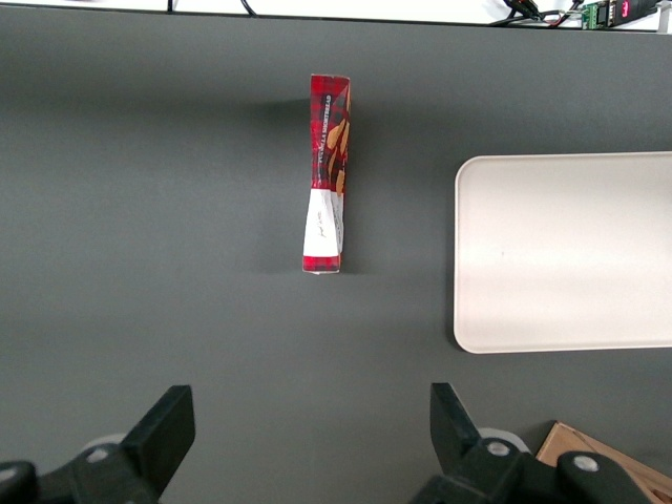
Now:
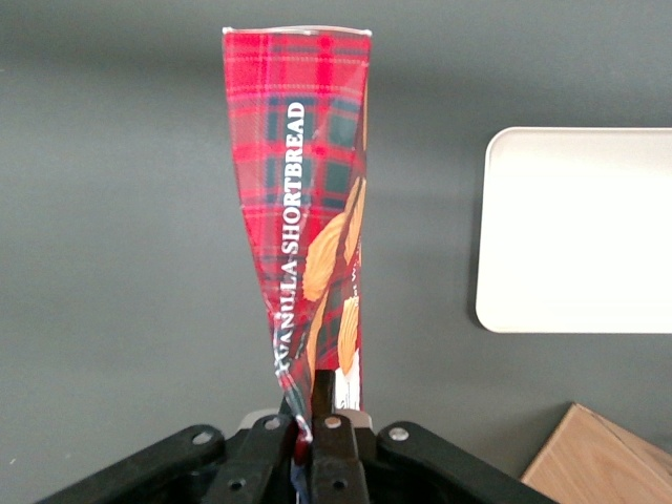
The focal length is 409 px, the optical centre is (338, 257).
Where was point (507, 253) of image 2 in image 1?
[481, 275]
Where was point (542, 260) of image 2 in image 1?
[515, 281]
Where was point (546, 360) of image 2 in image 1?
[525, 379]
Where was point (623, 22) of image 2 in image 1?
[573, 58]
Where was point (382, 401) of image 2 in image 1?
[366, 426]
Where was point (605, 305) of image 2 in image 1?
[578, 322]
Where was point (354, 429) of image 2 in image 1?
on the gripper
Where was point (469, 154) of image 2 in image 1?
[440, 182]
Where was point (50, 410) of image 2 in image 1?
[33, 447]
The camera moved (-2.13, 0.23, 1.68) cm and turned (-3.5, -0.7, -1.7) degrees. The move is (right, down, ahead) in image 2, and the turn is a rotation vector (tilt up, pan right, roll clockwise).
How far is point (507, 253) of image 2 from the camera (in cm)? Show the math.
Same point in image 1: (481, 275)
Lens distortion: small
With the camera's turn undone = (481, 275) rotated by (3.5, 0.7, 1.7) degrees = (486, 254)
Shift in x = 486 − 507 = -21 px
Pixels from centre = 486 − 338 = 148 px
Depth = (focal length × move right − pixels from centre × move ahead) / shift = (409 × (-2.13) − 148 × 1.68) / (-21) = (-871.17 − 248.64) / (-21) = -1119.81 / (-21) = 53.3 cm
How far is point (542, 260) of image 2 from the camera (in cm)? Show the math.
Same point in image 1: (515, 281)
Lens distortion: small
With the camera's turn undone = (515, 281) rotated by (3.5, 0.7, 1.7) degrees = (520, 261)
Shift in x = 520 − 542 = -22 px
Pixels from centre = 520 − 338 = 182 px
Depth = (focal length × move right − pixels from centre × move ahead) / shift = (409 × (-2.13) − 182 × 1.68) / (-22) = (-871.17 − 305.76) / (-22) = -1176.93 / (-22) = 53.5 cm
